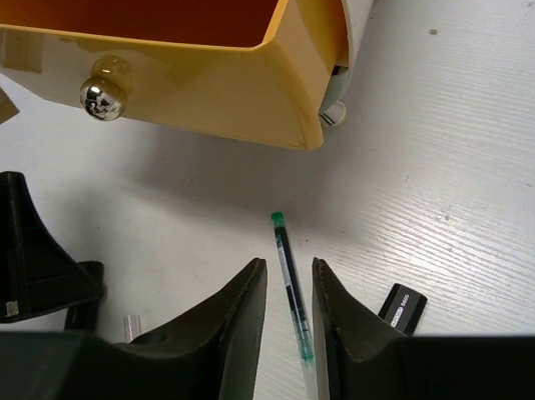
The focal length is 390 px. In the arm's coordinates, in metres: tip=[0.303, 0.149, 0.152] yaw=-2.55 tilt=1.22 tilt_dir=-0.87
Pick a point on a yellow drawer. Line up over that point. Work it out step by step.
Yellow drawer: pixel (231, 58)
Going straight down, the gripper lands at: (351, 308)
Error right in the image: about -0.014 m
Error up in the image: about 0.077 m
Image right, in the arm's axes = (cos(yaw), sin(yaw)) = (cos(-2.55), sin(-2.55)) = (-0.830, -0.558)
Image up, in the arm's axes = (-sin(yaw), cos(yaw)) = (0.558, -0.830)
Move = error right * image right + error up * image up = -0.014 * (-0.830, -0.558) + 0.077 * (0.558, -0.830) = (0.055, -0.056) m
Goal = tip + move = (0.303, 0.149) + (0.055, -0.056) = (0.358, 0.093) m
Length of the move = sqrt(0.055^2 + (-0.056)^2) = 0.078 m
Already lined up (within 0.02 m)? 0.078 >= 0.02, so no
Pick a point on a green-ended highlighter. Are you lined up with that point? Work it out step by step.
Green-ended highlighter: pixel (299, 313)
Going straight down, the gripper lands at: (351, 308)
Error right in the image: about -0.037 m
Error up in the image: about -0.003 m
Image right, in the arm's axes = (cos(yaw), sin(yaw)) = (cos(-2.55), sin(-2.55)) = (-0.830, -0.558)
Image up, in the arm's axes = (-sin(yaw), cos(yaw)) = (0.558, -0.830)
Move = error right * image right + error up * image up = -0.037 * (-0.830, -0.558) + (-0.003) * (0.558, -0.830) = (0.029, 0.023) m
Goal = tip + move = (0.303, 0.149) + (0.029, 0.023) = (0.332, 0.172) m
Length of the move = sqrt(0.029^2 + 0.023^2) = 0.037 m
Lined up (within 0.02 m)? 0.037 >= 0.02, so no
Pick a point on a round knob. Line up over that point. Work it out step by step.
Round knob: pixel (102, 99)
Going straight down, the gripper lands at: (351, 308)
Error right in the image: about -0.098 m
Error up in the image: about 0.090 m
Image right, in the arm's axes = (cos(yaw), sin(yaw)) = (cos(-2.55), sin(-2.55)) = (-0.830, -0.558)
Image up, in the arm's axes = (-sin(yaw), cos(yaw)) = (0.558, -0.830)
Move = error right * image right + error up * image up = -0.098 * (-0.830, -0.558) + 0.090 * (0.558, -0.830) = (0.132, -0.020) m
Goal = tip + move = (0.303, 0.149) + (0.132, -0.020) = (0.435, 0.129) m
Length of the move = sqrt(0.132^2 + (-0.020)^2) = 0.134 m
Already lined up (within 0.02 m)? 0.134 >= 0.02, so no
